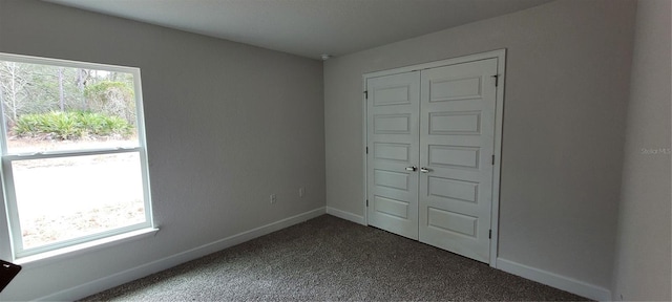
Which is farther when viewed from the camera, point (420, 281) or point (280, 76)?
point (280, 76)

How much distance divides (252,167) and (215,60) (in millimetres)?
1285

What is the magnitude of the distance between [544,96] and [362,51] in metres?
2.05

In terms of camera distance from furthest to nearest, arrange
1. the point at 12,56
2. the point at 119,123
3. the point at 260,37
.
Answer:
1. the point at 260,37
2. the point at 119,123
3. the point at 12,56

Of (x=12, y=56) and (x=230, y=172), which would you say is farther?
(x=230, y=172)

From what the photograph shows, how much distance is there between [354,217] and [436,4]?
2784mm

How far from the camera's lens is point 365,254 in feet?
9.64

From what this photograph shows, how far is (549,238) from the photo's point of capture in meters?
2.33

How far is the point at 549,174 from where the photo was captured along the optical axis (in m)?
2.29

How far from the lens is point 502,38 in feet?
8.00

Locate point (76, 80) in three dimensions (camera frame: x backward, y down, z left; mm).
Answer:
(-2215, -579, 2124)

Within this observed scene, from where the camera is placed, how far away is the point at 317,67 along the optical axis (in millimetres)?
3963

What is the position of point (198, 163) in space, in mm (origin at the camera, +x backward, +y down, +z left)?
(-2875, 128, 1454)

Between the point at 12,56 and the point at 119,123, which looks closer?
the point at 12,56

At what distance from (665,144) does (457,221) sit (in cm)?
198

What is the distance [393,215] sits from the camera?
3.45 metres

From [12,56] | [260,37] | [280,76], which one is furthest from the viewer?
[280,76]

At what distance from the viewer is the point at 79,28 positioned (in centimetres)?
215

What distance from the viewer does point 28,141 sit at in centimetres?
204

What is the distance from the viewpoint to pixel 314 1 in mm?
2064

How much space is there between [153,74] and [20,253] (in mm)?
1698

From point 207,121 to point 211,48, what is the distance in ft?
2.54

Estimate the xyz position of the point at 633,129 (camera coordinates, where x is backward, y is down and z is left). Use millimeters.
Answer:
(-1707, -136, -1875)
